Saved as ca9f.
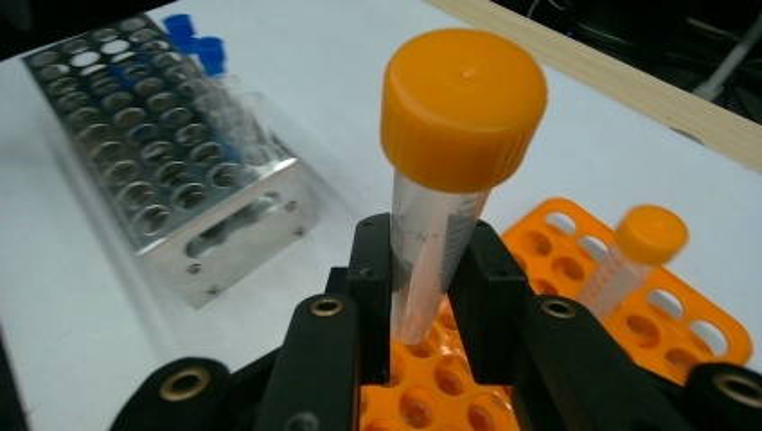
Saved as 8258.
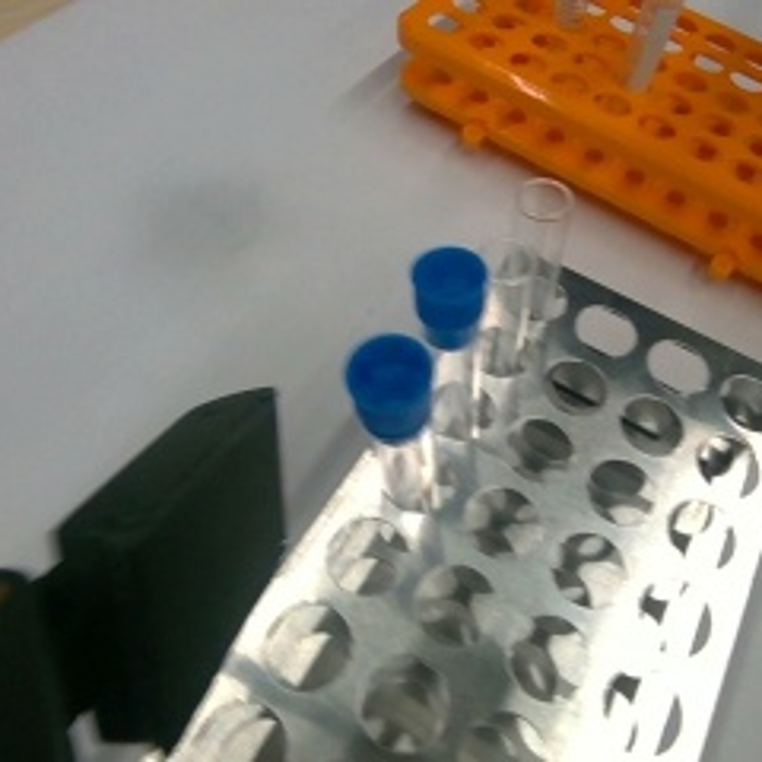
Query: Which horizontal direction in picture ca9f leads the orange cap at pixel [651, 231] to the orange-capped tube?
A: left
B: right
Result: A
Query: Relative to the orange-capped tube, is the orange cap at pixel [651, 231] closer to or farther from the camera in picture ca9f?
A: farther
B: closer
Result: A
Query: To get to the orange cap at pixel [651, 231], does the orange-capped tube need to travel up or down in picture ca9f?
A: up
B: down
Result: B
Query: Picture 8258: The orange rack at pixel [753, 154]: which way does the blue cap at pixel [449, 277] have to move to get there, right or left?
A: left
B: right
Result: B
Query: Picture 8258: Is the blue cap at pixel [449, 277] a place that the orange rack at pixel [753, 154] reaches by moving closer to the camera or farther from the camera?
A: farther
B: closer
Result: B
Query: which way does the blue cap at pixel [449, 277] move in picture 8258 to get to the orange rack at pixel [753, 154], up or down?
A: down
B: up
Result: B
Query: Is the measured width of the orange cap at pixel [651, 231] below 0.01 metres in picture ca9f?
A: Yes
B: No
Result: B
